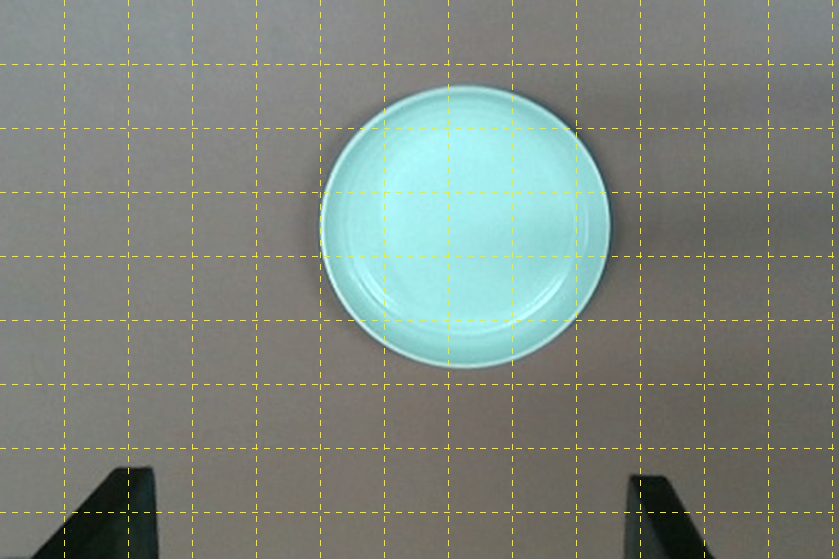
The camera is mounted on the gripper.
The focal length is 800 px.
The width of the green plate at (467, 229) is 20.1 centimeters.
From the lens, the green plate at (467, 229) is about 56.5 centimeters away.
